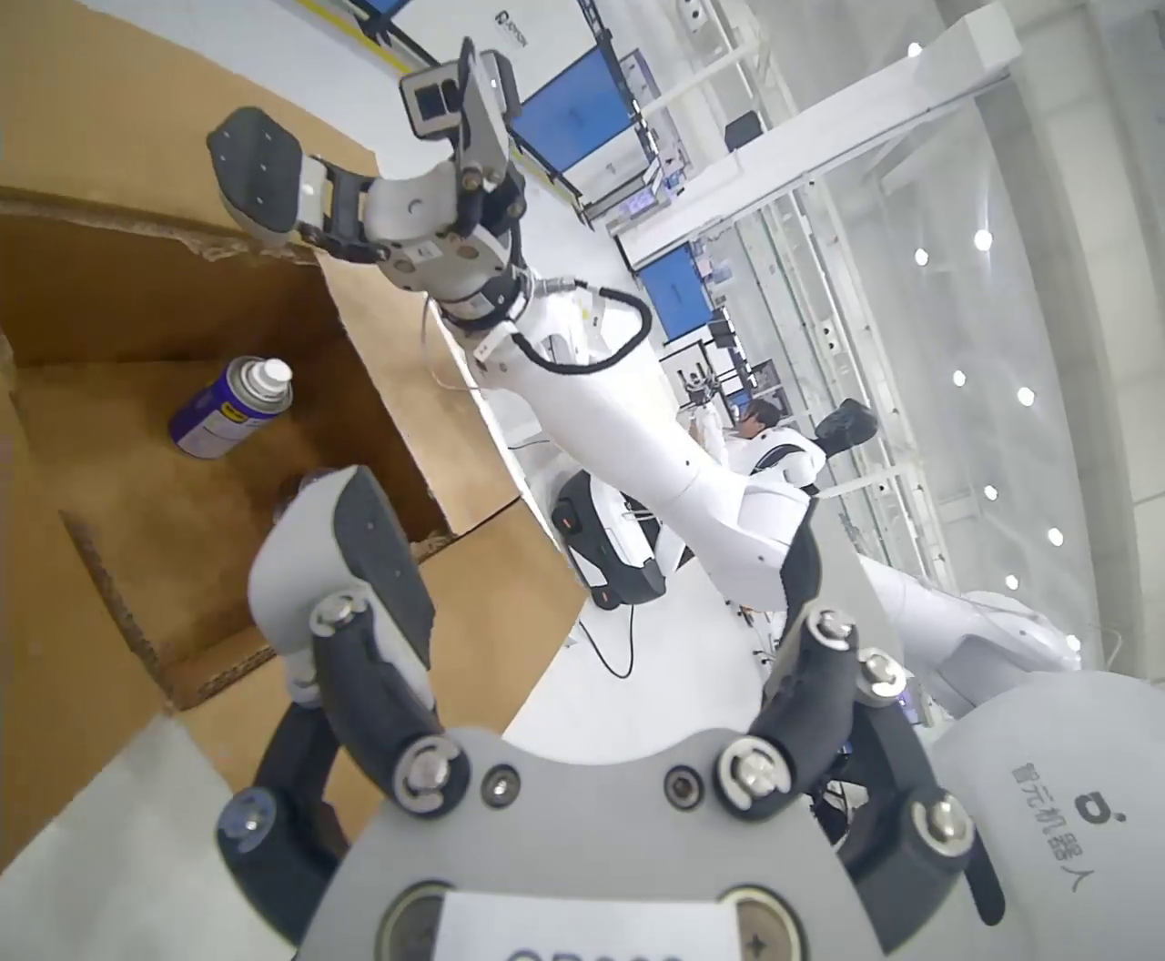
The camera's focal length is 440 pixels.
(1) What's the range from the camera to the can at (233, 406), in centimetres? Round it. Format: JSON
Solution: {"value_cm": 28}
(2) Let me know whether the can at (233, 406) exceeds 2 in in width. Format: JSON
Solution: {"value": false}
